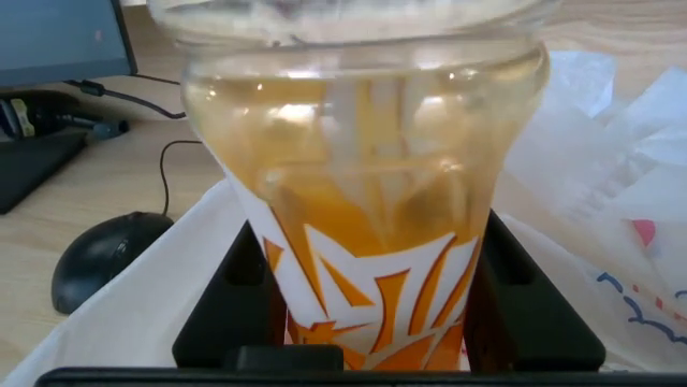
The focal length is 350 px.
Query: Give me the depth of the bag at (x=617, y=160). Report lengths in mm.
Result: 147
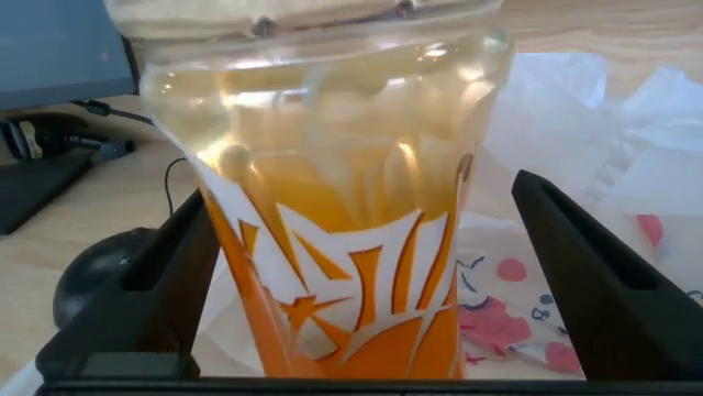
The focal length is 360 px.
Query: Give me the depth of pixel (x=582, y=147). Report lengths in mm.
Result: 149
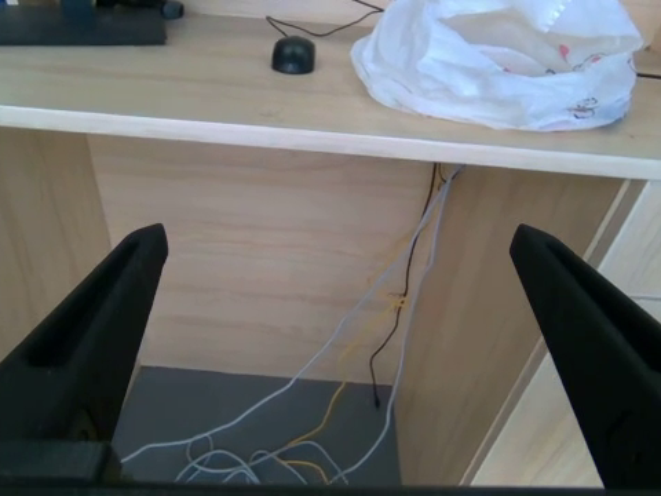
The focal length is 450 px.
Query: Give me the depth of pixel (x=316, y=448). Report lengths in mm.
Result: 1074
